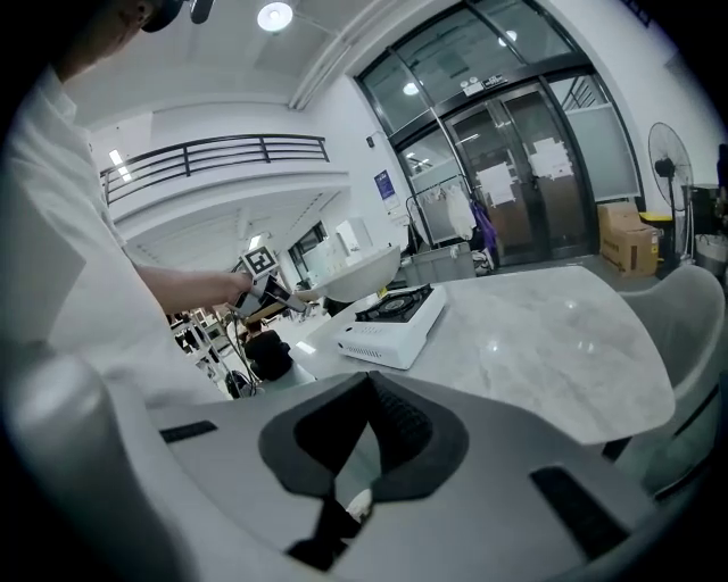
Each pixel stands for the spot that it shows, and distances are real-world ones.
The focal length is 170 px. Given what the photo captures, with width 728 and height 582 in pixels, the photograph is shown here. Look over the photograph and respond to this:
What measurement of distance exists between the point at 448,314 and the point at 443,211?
2.682 m

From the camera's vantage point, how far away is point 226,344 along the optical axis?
248.0cm

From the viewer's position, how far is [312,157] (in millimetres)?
2884

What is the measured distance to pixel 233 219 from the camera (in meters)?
2.772

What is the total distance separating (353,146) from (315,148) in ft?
2.826

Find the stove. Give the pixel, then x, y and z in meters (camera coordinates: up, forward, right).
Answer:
(393, 318), at (-0.084, 0.485, 0.073)

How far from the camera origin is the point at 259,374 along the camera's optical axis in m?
1.958

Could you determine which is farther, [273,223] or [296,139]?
[273,223]

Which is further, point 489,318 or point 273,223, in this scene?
point 273,223

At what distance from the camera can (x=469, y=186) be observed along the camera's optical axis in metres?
2.116

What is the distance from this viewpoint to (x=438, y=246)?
118.25 inches

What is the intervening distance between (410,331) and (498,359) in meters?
0.205

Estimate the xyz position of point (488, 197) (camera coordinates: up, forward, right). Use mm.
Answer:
(1378, 2071, 1802)

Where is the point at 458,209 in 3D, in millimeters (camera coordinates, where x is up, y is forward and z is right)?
(1127, 2132, 1288)

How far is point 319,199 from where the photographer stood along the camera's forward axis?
379.7 cm

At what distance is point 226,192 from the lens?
70.63 inches

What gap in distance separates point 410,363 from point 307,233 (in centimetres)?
527.7

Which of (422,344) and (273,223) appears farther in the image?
(273,223)
